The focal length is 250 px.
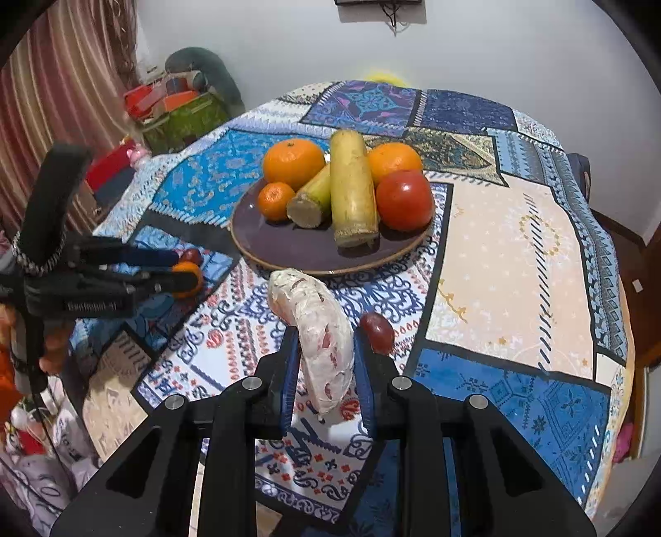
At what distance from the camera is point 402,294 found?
0.182m

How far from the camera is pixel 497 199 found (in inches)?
9.07

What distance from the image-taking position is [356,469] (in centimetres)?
11.6

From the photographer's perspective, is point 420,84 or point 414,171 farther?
point 420,84

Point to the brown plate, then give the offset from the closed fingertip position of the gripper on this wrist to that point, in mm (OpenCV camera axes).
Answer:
[289, 248], offset (-30, -58, 89)

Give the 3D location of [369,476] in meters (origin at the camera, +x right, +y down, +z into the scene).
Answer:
(0.027, 0.117, 0.112)

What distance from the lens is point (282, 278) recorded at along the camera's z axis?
0.127 m

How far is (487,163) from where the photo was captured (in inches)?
12.12

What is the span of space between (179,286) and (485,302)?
9.40 inches

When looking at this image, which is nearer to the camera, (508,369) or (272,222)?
(508,369)

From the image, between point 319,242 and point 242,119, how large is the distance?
1.377 feet

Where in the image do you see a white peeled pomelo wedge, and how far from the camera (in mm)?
(318, 331), 103 mm

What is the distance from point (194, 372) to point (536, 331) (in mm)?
259

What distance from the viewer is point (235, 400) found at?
0.225 feet

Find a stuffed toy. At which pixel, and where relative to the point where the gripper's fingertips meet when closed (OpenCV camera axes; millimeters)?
(139,156), offset (-702, -484, 584)

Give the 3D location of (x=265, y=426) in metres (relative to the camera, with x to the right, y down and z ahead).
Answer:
(-0.017, 0.045, 0.065)

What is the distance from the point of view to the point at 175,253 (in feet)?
0.715

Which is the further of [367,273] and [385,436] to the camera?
[367,273]

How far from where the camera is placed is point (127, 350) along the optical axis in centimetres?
17.1

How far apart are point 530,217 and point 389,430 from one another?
273 mm
